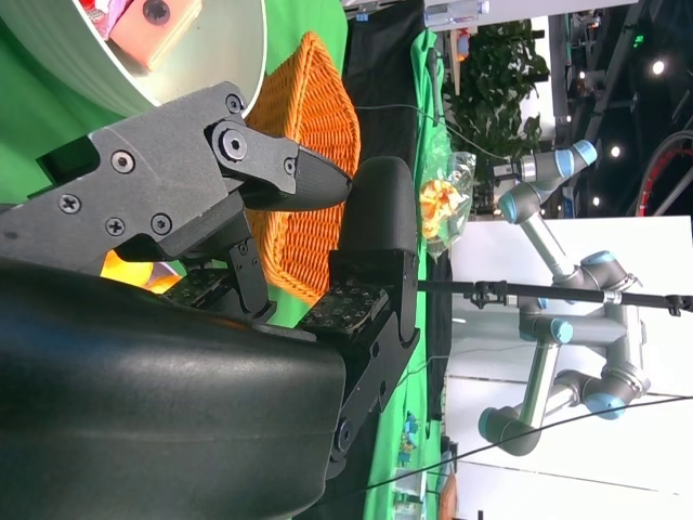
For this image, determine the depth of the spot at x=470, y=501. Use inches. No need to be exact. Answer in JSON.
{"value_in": 67}
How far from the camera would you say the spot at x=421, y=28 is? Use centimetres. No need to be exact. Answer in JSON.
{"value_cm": 112}
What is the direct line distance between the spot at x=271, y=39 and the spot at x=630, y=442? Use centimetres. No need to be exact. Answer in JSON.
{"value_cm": 189}
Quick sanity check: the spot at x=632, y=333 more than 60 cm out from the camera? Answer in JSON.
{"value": true}
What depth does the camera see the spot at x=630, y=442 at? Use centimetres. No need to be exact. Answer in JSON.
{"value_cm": 162}
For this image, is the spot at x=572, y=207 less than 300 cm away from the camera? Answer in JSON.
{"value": false}
